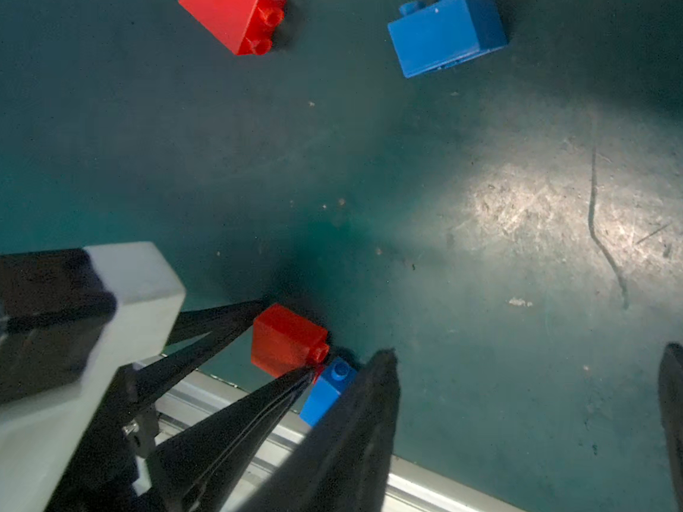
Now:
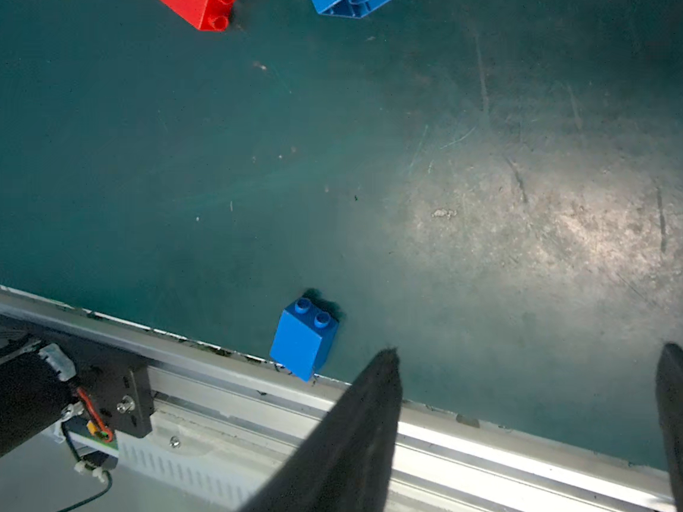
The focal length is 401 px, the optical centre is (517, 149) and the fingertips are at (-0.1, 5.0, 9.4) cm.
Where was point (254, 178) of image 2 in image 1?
[288, 222]
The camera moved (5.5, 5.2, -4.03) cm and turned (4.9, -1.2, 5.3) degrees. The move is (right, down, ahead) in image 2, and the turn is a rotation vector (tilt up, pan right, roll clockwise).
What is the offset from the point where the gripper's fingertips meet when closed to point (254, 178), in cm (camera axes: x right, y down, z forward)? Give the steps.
Same point in image 1: (288, 222)
Lens distortion: small
Corrected for the turn = (288, 222) rotated by (-4.9, 1.2, -5.3) degrees = (304, 278)
Shift in y = 278 - 178 = 100 px
Pixels from centre = 278 - 149 = 129 px
Depth = (focal length * move down - pixels from centre * move ahead) / shift = (401 * 5.2 - 129 * (-4.03)) / 100 = (2085.2 - (-519.87)) / 100 = 2605.07 / 100 = 26.1 cm
Right of the camera = (x - centre x) * depth / focal length = (254 - 517) * 26.1 / 401 = -17.1 cm
Down from the camera = (y - centre y) * depth / focal length = (178 - 149) * 26.1 / 401 = 1.9 cm
Offset = (right, down, depth) - fingertips = (-17.1, 1.9, 26.1) - (-0.1, 5.0, 9.4) = (-17.0, -3.1, 16.7) cm
Between the fingers? no
